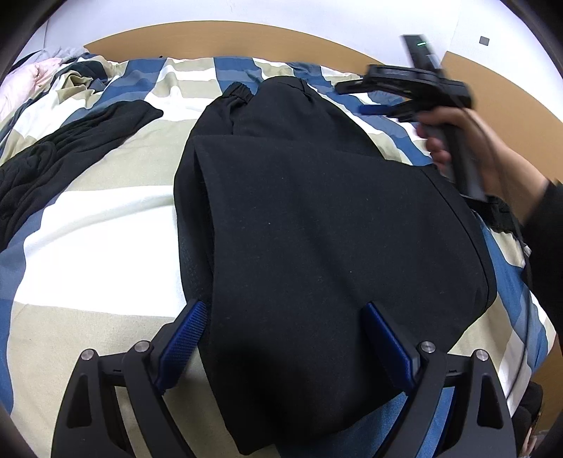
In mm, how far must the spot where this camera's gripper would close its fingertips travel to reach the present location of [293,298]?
39

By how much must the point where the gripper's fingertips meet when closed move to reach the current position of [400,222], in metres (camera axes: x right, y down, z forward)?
(0.085, -0.048, 0.008)

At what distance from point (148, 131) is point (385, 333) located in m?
0.314

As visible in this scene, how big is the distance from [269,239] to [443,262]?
13.3 cm

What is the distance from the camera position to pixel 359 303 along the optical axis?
104 millimetres

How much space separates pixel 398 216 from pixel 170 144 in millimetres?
240

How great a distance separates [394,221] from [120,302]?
183mm

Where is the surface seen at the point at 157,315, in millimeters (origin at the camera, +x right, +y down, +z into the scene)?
(-68, 40, 100)

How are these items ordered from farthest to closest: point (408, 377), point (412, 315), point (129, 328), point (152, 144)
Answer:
point (152, 144)
point (412, 315)
point (129, 328)
point (408, 377)

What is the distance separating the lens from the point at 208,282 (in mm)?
107

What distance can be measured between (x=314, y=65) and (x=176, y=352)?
106.5 cm

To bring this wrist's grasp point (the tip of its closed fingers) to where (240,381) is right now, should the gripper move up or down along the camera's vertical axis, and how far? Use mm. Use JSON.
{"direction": "down", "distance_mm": 25}

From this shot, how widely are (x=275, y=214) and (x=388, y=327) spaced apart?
7.6 cm

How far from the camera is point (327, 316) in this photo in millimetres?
95

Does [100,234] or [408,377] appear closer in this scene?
[408,377]

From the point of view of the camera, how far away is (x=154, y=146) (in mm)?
198

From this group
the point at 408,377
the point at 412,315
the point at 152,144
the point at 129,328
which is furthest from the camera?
the point at 152,144

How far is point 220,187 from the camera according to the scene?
0.101 m

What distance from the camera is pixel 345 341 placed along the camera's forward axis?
0.091 metres

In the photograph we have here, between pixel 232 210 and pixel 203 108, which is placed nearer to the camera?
pixel 232 210

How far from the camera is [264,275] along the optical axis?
0.093 metres

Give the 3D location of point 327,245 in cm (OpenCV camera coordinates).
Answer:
(2.4, 0.2, 11.3)

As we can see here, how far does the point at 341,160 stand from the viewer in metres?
0.140

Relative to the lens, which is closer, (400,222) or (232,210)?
(232,210)

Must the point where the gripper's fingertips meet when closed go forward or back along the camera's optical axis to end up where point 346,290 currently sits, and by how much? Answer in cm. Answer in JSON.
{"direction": "back", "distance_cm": 2.6}

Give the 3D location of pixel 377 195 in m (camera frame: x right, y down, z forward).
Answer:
(0.067, -0.032, 0.140)

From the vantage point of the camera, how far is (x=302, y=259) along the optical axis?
0.342 feet
